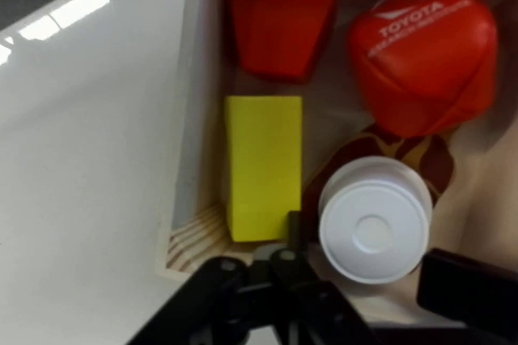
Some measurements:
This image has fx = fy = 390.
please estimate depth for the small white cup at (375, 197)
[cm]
Looks like 13.1 cm.
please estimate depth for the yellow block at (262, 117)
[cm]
Looks like 15.4 cm.
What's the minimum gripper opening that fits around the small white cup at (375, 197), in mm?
37 mm, roughly.
